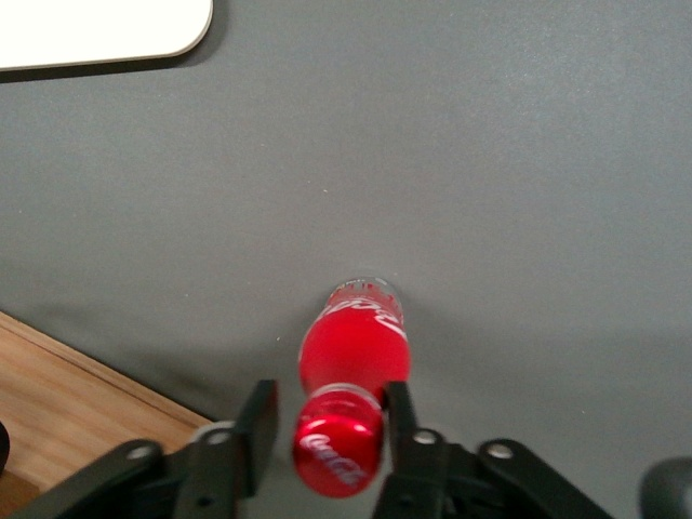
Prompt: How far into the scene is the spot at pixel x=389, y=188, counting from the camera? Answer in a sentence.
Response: From where the picture was taken, the spot at pixel x=389, y=188 is about 29.5cm away.

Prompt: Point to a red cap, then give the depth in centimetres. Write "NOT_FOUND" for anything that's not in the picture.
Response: x=336, y=442, 12.5cm

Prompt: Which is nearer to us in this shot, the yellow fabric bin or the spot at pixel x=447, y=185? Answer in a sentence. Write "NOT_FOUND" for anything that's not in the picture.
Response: NOT_FOUND

